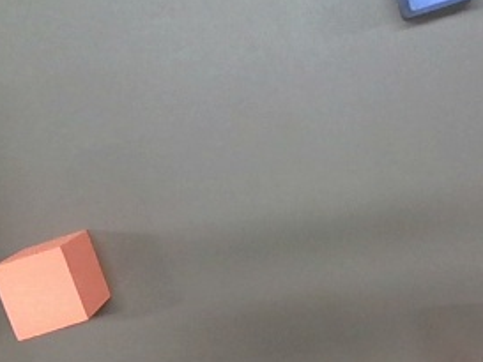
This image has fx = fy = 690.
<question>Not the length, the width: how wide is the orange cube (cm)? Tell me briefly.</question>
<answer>My estimate is 7.8 centimeters.</answer>
